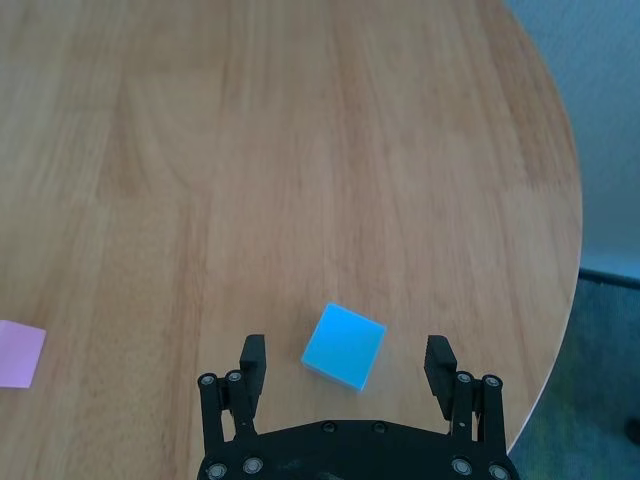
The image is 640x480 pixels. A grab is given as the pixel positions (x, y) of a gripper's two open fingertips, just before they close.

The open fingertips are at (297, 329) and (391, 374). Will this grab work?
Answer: Yes

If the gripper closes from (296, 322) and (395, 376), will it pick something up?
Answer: Yes

